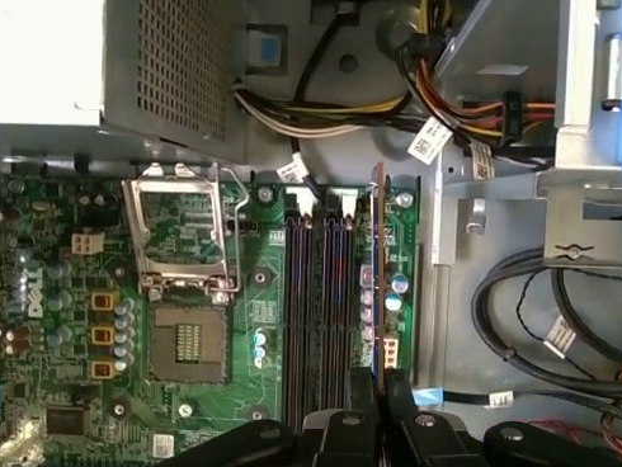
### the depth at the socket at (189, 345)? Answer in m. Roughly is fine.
0.27 metres

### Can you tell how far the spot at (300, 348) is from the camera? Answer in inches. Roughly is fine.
10 inches

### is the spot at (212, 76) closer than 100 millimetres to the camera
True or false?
false

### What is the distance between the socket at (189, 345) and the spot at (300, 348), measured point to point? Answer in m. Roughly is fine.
0.06 metres

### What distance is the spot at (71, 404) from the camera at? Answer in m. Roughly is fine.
0.28 metres

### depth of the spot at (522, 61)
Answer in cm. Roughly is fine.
18 centimetres

